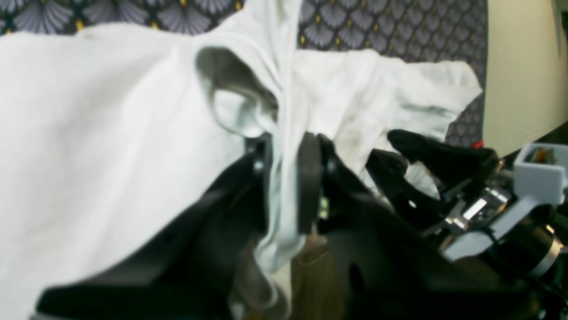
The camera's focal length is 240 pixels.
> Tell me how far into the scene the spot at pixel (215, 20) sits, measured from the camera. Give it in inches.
6.5 inches.
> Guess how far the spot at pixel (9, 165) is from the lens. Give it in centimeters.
11.1 centimeters.
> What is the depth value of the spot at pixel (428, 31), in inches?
12.0 inches.
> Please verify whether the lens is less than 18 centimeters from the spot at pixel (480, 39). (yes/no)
No.
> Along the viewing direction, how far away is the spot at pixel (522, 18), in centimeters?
47.1 centimeters.
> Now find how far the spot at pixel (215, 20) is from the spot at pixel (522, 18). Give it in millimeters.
631 millimeters.
